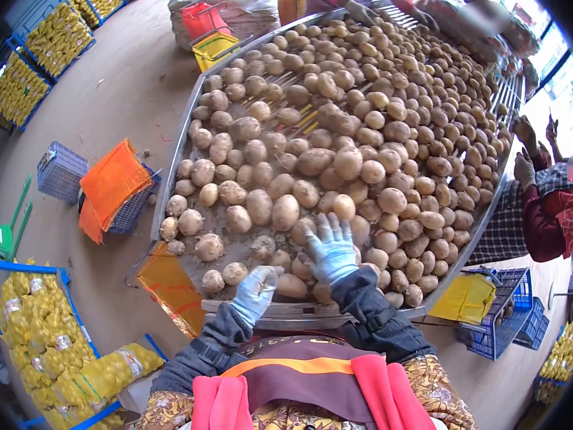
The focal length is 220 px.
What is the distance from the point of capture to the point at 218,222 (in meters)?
0.57

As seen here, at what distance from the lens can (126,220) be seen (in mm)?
1195

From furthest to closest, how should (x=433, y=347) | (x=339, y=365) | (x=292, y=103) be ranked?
1. (x=292, y=103)
2. (x=433, y=347)
3. (x=339, y=365)

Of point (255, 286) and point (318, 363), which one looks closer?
point (318, 363)

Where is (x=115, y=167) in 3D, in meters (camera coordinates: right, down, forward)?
(-1.070, -0.295, 1.048)

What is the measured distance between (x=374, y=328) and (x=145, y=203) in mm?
1549

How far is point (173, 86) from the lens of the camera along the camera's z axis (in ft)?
5.47

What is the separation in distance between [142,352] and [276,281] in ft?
4.16

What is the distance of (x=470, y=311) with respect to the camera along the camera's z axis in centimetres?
57.6

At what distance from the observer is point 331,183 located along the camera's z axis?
0.52 meters

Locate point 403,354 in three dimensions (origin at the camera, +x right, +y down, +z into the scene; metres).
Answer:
(0.195, 0.229, 0.268)

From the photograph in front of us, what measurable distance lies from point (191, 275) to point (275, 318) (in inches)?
9.85

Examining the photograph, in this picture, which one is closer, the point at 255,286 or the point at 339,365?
the point at 339,365

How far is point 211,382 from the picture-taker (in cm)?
17.7

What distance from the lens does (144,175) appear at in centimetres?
108.7

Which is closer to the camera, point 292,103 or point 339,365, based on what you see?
point 339,365

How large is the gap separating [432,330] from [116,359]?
6.908ft

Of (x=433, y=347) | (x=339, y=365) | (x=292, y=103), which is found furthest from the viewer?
(x=292, y=103)

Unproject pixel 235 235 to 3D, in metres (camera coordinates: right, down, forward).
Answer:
(-0.133, 0.054, 0.563)

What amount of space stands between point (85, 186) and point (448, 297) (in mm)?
2202

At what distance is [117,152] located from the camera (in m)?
1.08

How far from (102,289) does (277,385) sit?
1956mm

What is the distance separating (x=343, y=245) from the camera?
0.44 meters
